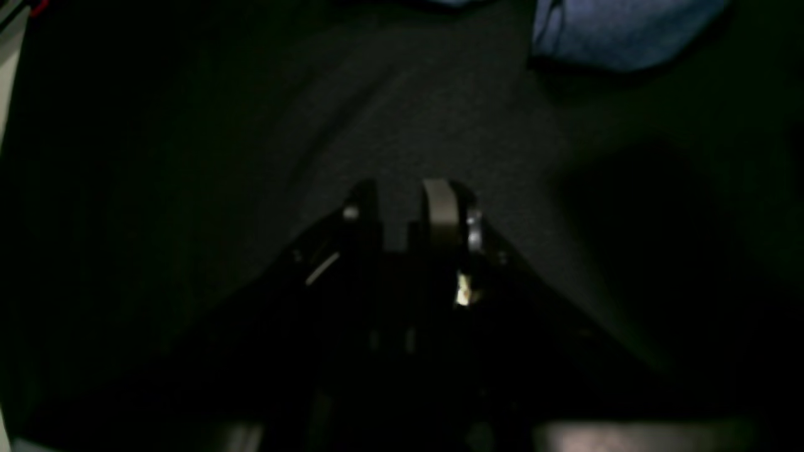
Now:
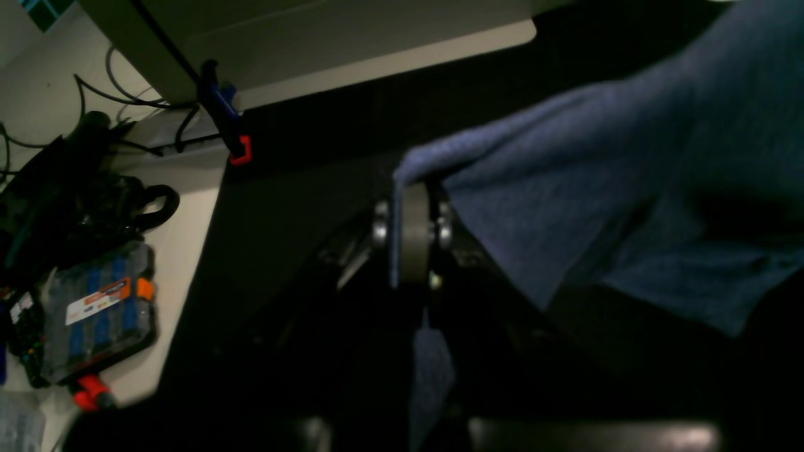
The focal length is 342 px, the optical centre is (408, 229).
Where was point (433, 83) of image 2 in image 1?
out of view
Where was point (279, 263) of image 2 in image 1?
[74, 78]
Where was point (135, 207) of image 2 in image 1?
out of view
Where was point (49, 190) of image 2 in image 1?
out of view
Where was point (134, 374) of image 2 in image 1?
out of view
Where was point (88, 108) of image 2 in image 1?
out of view
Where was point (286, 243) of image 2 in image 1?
[78, 55]
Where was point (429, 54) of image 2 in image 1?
out of view
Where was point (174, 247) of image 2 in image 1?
out of view
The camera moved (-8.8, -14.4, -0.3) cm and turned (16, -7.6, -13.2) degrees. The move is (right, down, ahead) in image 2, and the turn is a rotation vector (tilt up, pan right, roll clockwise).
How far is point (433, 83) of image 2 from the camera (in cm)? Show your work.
In image 1: out of view, so can't triangulate
Depth by eye ≈ 48.8 cm
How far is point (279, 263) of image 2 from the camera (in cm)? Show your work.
In image 1: (74, 78)
Lens distortion: too large to triangulate
Depth by eye ≈ 38.3 cm
